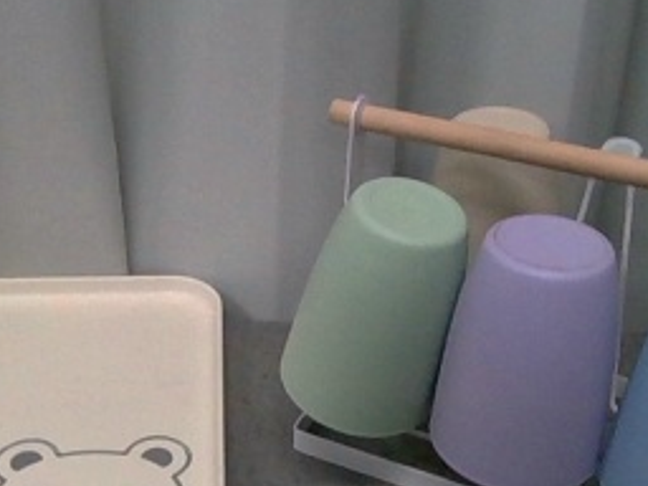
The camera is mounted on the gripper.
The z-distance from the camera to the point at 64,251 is 65.8 cm.
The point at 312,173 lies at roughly 61.2 cm from the camera.
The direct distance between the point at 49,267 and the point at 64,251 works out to 1.8 cm.
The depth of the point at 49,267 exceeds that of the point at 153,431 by 11.5 cm.
